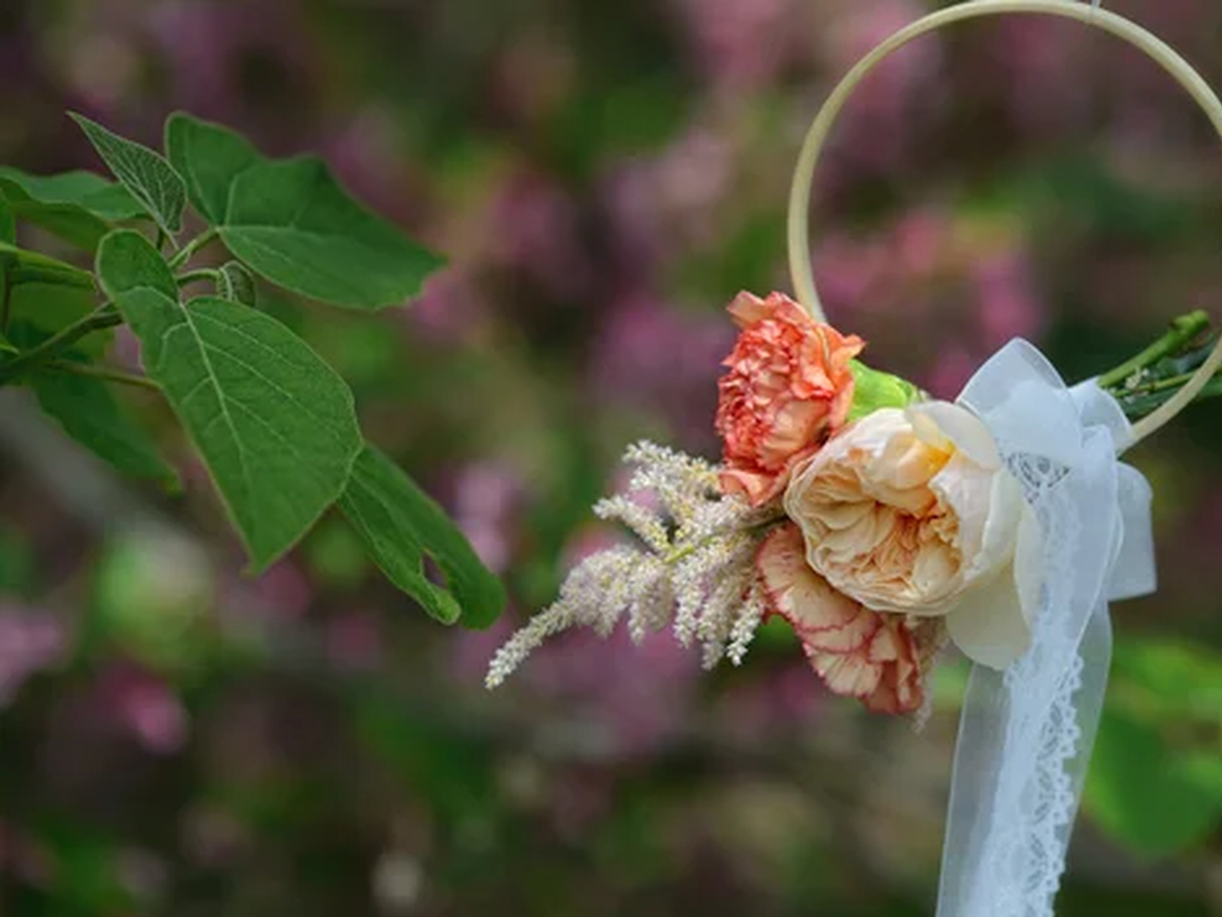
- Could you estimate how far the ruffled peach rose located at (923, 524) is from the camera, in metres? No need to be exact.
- 0.70 metres
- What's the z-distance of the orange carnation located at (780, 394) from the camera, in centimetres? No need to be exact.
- 71 centimetres
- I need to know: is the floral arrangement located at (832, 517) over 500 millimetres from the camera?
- yes
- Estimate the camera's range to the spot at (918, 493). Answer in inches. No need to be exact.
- 27 inches
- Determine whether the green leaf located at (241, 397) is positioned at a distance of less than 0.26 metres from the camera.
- no
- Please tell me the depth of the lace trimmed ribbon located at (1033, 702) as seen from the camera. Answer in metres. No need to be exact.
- 0.72 metres
